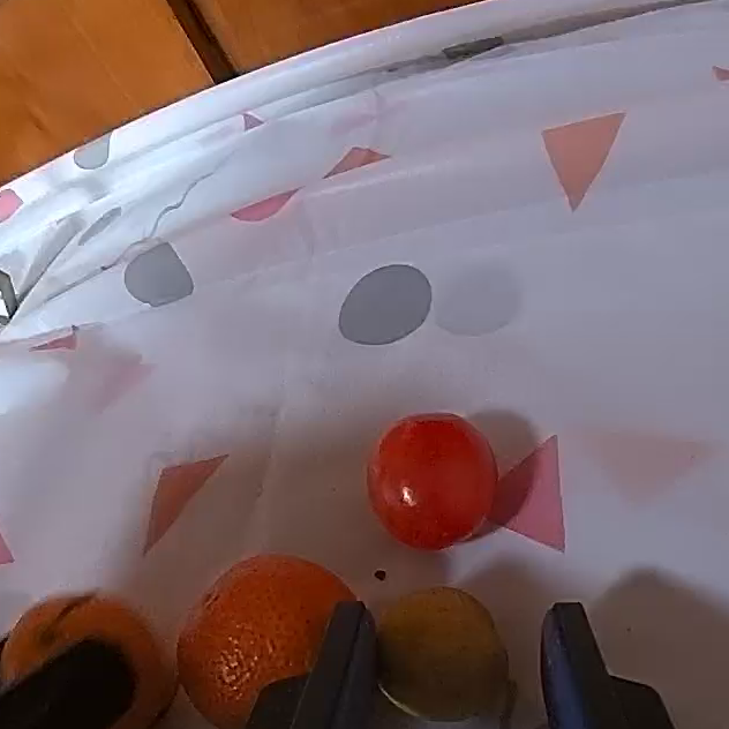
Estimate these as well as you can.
Q: Would a 5 centimetres slot accommodate the red tomato widthwise?
1. Yes
2. No
A: 1
Q: Could you estimate how far the small yellow-green fruit is from the camera?
1. 2.7 centimetres
2. 11.9 centimetres
3. 5.7 centimetres
4. 25.1 centimetres
A: 2
Q: what is distance between the red tomato near [431, 480] and the small yellow-green fruit near [438, 652]
1. 0.9 centimetres
2. 3.9 centimetres
3. 7.9 centimetres
4. 1.9 centimetres
A: 2
